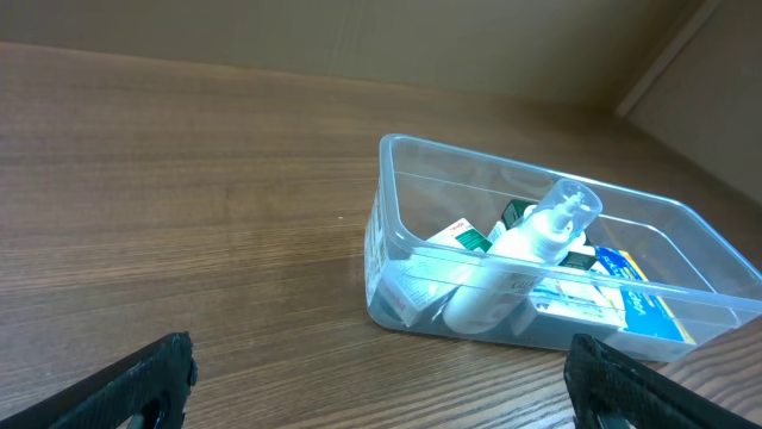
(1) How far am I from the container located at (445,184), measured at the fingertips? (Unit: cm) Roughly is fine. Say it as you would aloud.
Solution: twenty-six centimetres
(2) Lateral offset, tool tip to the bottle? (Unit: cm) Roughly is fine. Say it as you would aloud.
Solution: right: ten centimetres
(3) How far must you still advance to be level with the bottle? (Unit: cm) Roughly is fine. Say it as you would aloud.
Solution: sixteen centimetres
